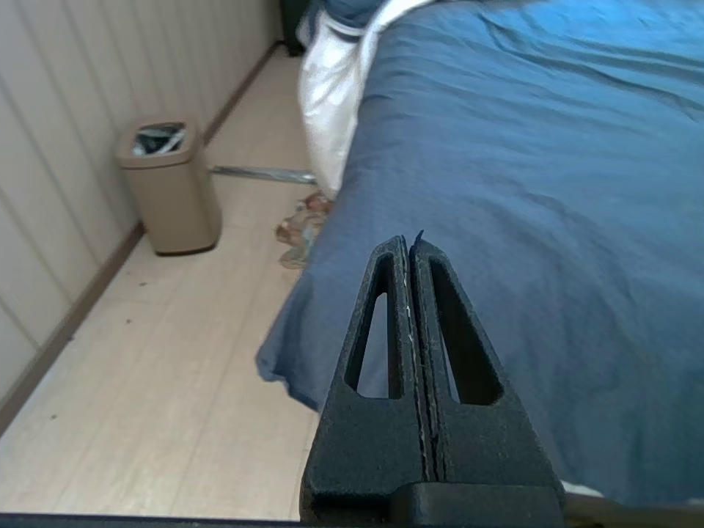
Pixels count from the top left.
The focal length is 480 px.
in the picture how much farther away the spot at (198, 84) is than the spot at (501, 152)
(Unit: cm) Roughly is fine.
100 cm.
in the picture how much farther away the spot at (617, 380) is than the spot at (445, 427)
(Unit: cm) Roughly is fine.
29 cm.
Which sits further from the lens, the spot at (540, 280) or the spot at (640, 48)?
The spot at (640, 48).
